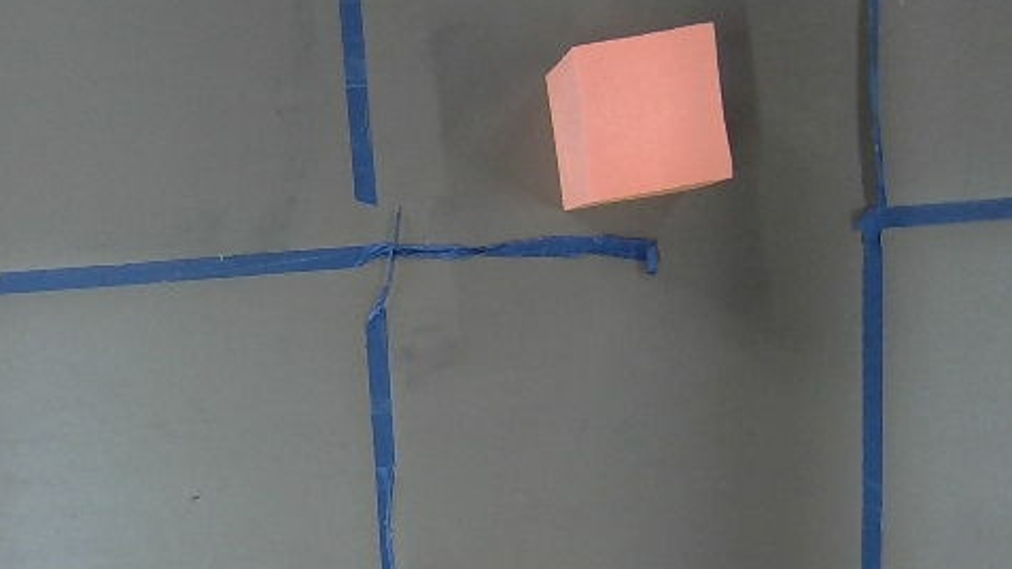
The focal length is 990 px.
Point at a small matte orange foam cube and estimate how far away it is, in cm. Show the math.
Location: (637, 119)
Opposite edges: (625, 39), (651, 193)
Span in the image = sqrt((651 - 625)^2 + (193 - 39)^2) = 156 px
Real span ≈ 6.2 cm
Distance from the camera = focal length * real span / span in the image = 990 * 6.2 / 156 = 39.3 cm
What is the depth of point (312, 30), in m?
0.445
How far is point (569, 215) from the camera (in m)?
0.461
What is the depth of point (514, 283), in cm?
46.5
